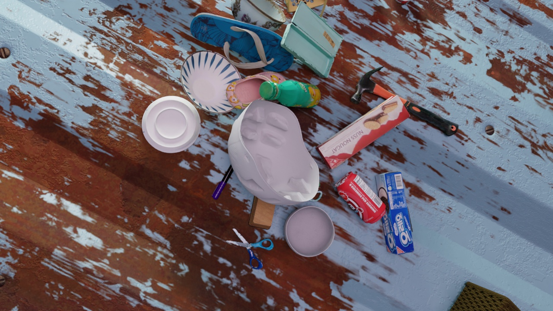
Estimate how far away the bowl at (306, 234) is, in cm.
106.6
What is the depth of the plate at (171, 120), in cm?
107.2
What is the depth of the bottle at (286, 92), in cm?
103.9
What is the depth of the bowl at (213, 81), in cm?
105.7
